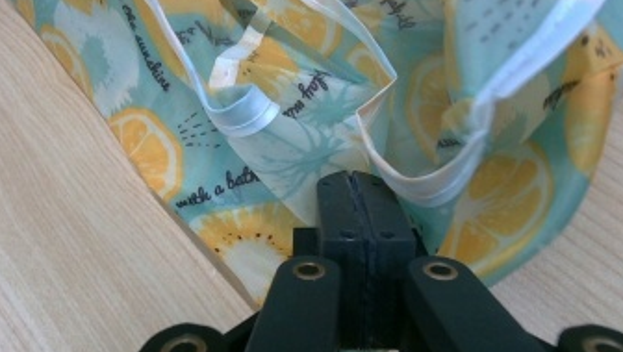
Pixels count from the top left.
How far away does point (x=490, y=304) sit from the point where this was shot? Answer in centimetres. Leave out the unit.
6.0
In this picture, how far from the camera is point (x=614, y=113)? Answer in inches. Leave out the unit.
5.3
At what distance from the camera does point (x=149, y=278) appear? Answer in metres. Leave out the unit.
0.124
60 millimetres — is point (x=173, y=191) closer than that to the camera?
no
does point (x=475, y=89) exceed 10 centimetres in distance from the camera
no
